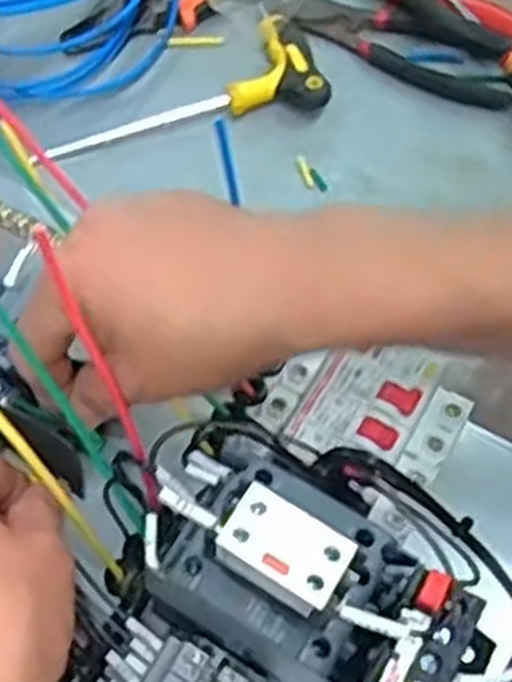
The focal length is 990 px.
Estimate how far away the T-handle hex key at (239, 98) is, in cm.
58.0
